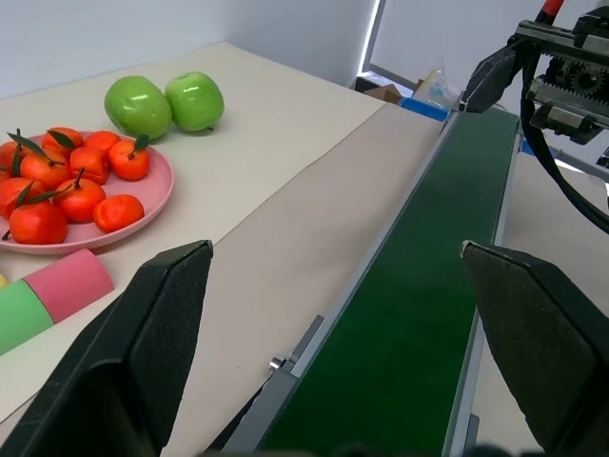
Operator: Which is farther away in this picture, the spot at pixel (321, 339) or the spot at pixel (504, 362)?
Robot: the spot at pixel (321, 339)
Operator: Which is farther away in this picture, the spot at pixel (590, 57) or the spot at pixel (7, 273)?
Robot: the spot at pixel (7, 273)
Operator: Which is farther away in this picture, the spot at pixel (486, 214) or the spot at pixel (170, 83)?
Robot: the spot at pixel (170, 83)
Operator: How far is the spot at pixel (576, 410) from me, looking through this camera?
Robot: roughly 6.3 cm
